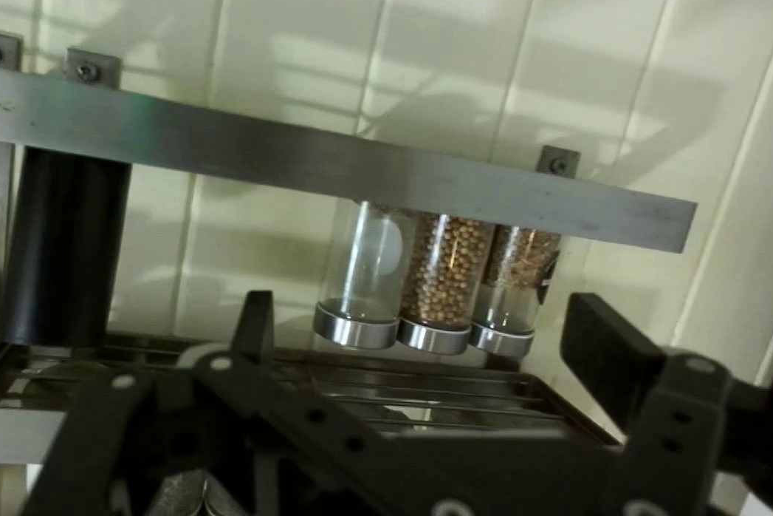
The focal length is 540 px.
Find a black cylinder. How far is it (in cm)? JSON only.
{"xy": [66, 242], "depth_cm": 20.3}
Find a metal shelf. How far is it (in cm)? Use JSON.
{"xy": [296, 154], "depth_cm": 21.1}
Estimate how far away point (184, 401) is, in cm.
11.1
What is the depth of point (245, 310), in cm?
14.0
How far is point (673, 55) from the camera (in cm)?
33.1
